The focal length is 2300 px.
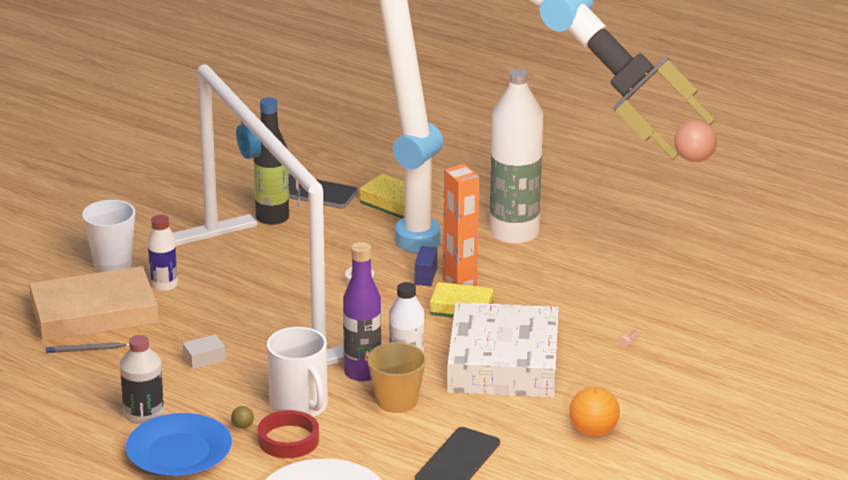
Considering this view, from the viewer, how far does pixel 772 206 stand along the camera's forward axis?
4135 millimetres

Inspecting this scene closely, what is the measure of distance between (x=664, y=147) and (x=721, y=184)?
24.36 inches

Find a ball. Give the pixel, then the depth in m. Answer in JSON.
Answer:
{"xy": [242, 417], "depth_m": 3.519}

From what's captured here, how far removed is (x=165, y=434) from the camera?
3.520 meters

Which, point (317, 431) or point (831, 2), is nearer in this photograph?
point (317, 431)

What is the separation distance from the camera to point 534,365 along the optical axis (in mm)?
3594

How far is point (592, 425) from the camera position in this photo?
349.0cm

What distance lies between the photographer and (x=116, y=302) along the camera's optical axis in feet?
12.406

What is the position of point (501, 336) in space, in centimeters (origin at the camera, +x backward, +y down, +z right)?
(-366.5, 15.4, 12.4)

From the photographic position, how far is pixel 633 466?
11.358 feet

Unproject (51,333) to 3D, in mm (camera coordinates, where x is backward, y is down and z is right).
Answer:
(-3745, 152, -607)

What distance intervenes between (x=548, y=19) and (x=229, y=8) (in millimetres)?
1330

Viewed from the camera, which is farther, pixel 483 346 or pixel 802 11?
pixel 802 11

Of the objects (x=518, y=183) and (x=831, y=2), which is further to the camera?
(x=831, y=2)

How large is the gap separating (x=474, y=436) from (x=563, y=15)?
0.685 metres

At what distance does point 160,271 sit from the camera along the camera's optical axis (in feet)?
12.674

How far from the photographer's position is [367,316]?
359.2 centimetres

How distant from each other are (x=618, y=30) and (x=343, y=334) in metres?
1.368
